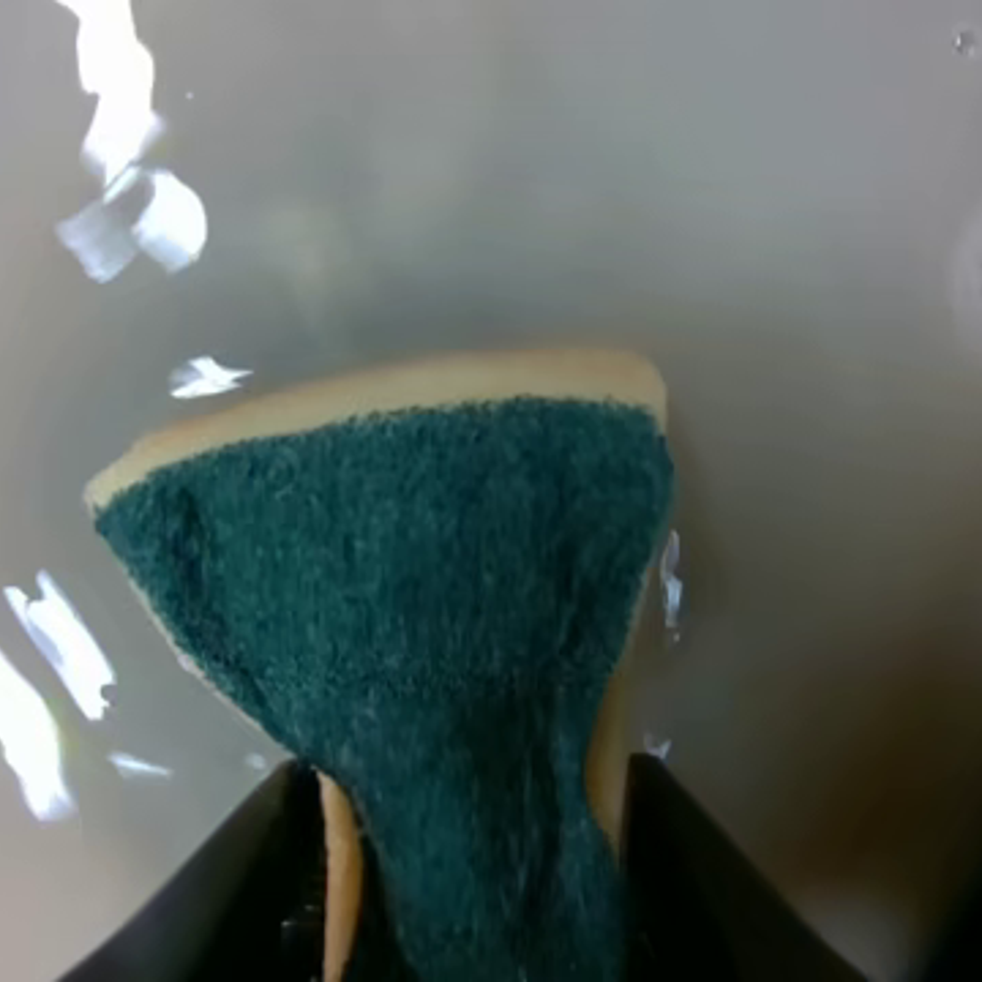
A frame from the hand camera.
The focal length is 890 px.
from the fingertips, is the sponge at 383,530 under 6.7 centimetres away Yes.
